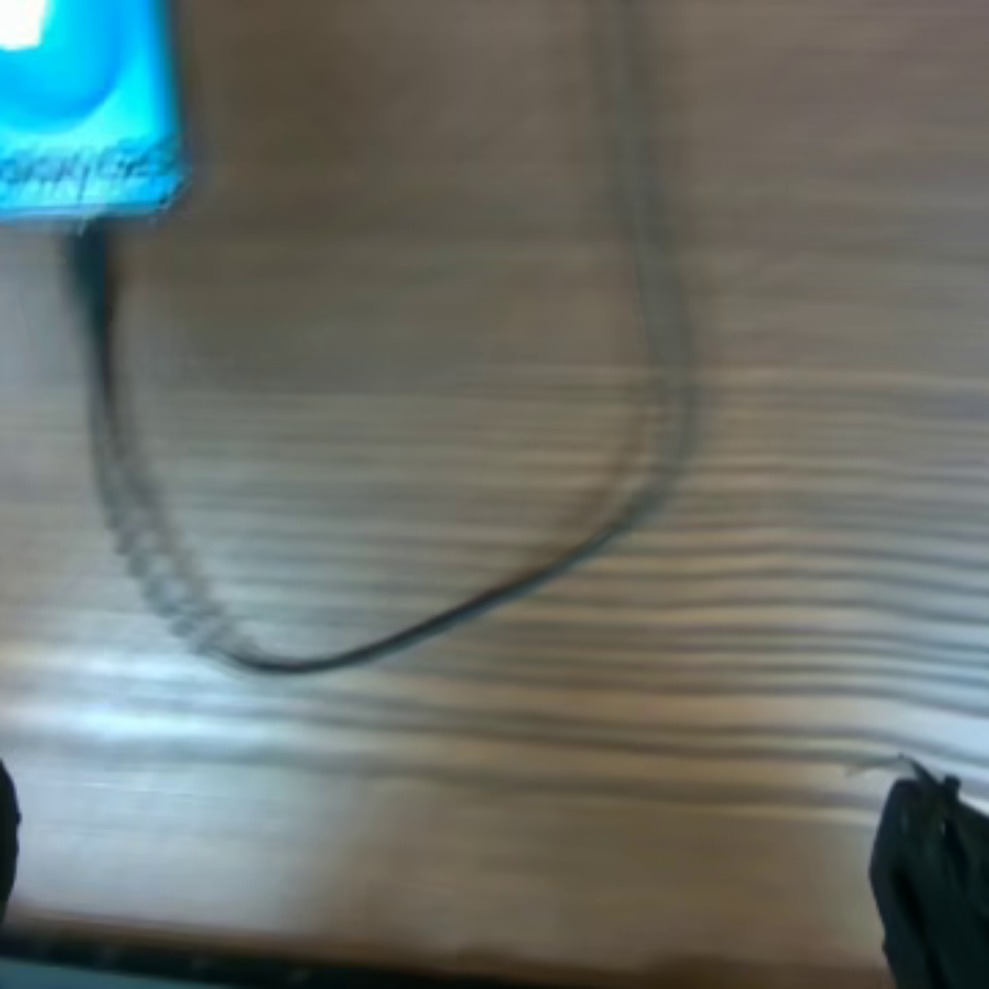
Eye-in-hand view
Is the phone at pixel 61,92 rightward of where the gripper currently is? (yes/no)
No
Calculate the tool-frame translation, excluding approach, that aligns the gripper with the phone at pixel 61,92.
Left 0.112 meters; up 0.070 meters
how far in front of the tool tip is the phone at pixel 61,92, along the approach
0.205 meters
